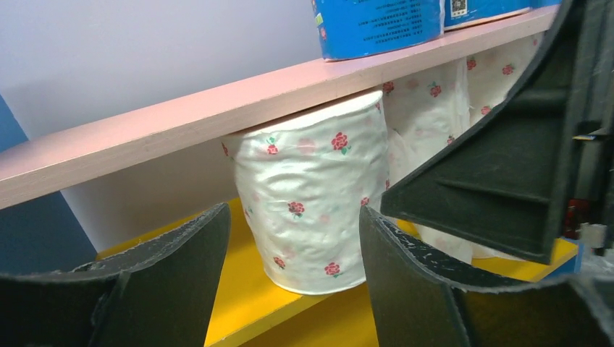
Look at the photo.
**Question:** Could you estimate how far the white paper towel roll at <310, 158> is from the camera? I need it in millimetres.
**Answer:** 171

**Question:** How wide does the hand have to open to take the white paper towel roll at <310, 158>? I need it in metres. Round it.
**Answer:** 0.10

